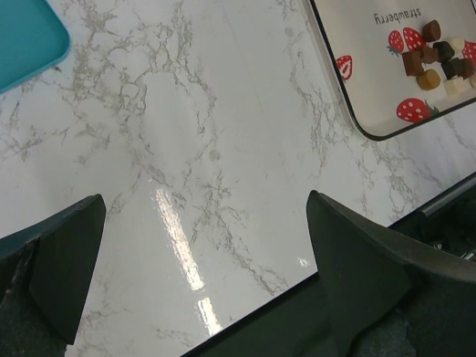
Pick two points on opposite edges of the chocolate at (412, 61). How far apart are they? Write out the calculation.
Actual size: about 3.6 cm
Edges: (410, 51), (415, 75)
Size in the image = sqrt((415 - 410)^2 + (75 - 51)^2) = 25 px
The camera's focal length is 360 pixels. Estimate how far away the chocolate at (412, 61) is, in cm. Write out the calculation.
Distance = focal length * actual size / size in the image = 360 * 3.6 / 25 = 51.8 cm
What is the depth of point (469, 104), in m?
0.550
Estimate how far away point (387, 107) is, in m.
0.495
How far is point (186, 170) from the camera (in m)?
0.369
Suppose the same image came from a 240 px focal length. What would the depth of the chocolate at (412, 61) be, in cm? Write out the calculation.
Distance = focal length * actual size / size in the image = 240 * 3.6 / 25 = 34.6 cm
